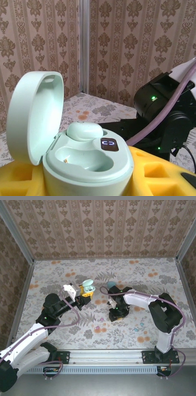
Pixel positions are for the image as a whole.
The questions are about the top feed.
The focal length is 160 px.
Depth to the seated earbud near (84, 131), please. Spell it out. Eighty-six millimetres.
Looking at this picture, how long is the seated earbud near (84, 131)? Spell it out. Twenty-one millimetres.
